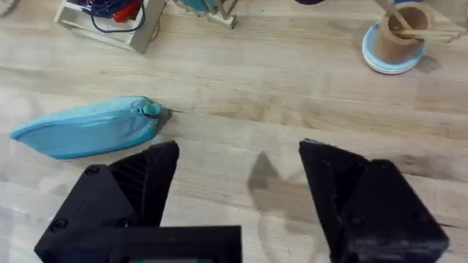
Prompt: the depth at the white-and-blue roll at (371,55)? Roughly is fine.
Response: It's 38 cm away.

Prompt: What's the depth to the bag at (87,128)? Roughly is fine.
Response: 40 cm, roughly.

